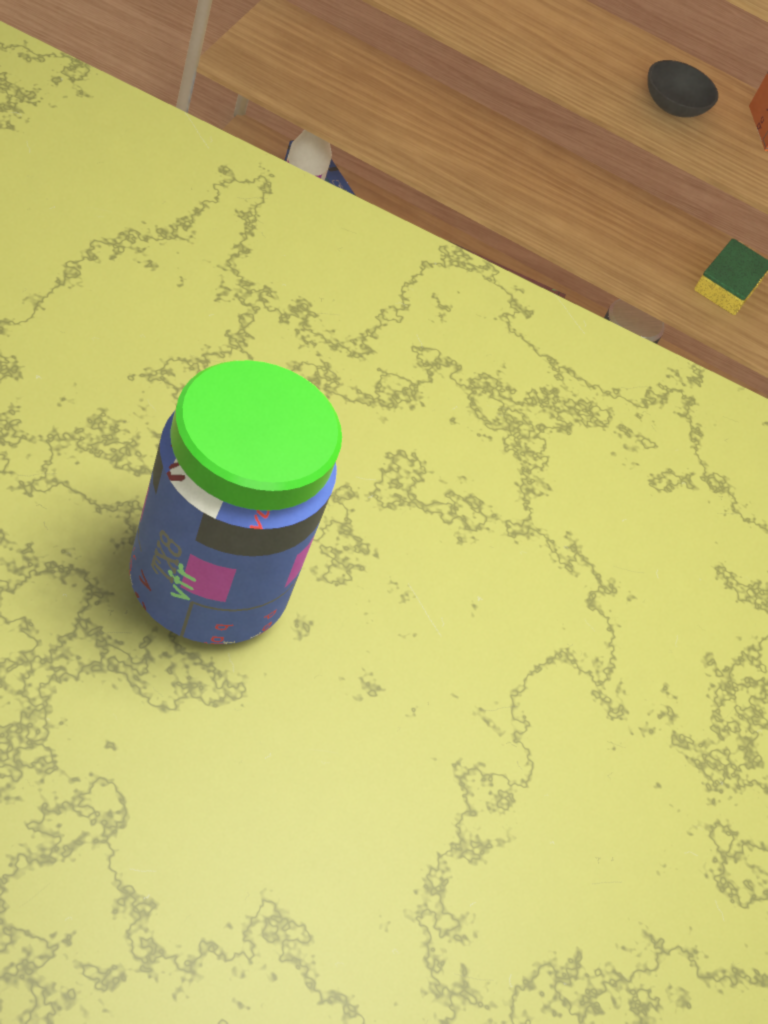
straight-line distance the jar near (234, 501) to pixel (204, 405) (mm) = 35
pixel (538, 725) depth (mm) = 617
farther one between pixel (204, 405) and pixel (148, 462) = pixel (148, 462)
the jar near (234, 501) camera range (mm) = 530
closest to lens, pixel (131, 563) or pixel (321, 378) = pixel (131, 563)
